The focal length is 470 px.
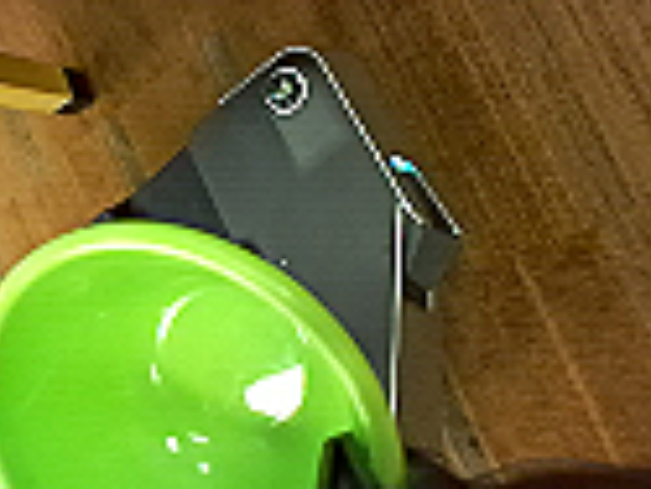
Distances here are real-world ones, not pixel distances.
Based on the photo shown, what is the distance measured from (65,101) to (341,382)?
3.610 feet

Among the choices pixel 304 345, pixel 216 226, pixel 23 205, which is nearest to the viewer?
pixel 304 345

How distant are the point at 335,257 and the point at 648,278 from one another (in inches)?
18.88

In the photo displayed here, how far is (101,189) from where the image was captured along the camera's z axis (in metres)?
1.10

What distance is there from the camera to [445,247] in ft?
1.89

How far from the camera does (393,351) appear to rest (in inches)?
21.46

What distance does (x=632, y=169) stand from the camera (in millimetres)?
708

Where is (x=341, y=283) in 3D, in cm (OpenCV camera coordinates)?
(1.8, 4.7, 57.3)

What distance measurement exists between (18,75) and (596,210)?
3.526 feet

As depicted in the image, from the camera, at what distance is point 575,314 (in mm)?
753

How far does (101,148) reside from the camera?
108.0 cm

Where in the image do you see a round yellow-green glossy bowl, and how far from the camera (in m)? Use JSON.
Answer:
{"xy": [174, 366], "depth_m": 0.166}

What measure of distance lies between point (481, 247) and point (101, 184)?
861 millimetres

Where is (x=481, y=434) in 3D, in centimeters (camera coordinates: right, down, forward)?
(26.6, 32.6, 82.4)

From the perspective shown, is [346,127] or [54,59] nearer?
[346,127]

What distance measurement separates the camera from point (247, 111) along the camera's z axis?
612 mm

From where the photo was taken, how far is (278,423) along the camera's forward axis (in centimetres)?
16.2
